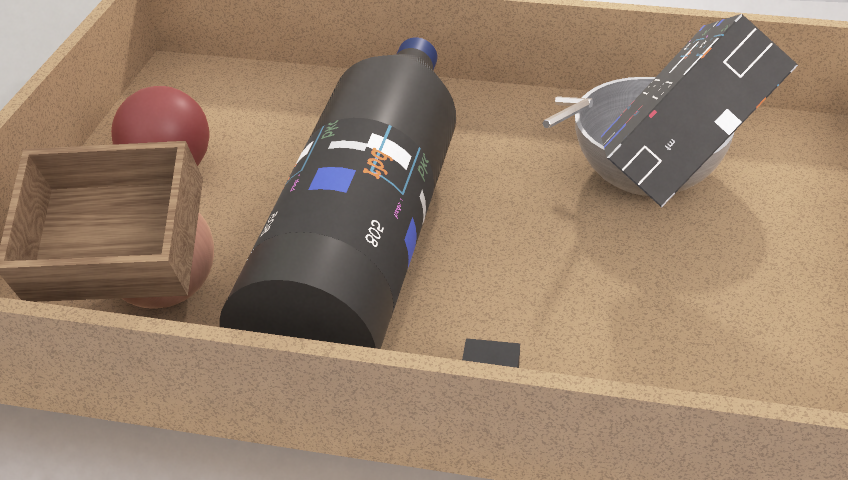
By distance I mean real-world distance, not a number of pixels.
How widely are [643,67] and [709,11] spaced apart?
6.4 cm

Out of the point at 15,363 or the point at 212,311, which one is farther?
the point at 212,311

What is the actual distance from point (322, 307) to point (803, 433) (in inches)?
9.62

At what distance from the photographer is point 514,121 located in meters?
0.85

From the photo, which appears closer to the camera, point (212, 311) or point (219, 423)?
point (219, 423)

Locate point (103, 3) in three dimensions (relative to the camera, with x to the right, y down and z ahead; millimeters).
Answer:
(-244, -180, 856)

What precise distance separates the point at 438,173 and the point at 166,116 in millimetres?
188

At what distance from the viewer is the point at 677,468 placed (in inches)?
21.91

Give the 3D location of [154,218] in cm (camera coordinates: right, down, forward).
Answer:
(-15.6, -1.2, 64.9)

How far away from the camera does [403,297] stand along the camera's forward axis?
27.50 inches

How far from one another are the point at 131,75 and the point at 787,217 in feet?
1.69

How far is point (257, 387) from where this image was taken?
1.916ft

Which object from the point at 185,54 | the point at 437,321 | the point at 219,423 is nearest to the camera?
the point at 219,423

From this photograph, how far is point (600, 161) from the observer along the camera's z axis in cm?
74.6

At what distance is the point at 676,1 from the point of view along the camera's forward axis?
1001mm

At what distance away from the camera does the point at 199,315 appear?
0.69 metres

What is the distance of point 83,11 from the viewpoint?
1.01 metres
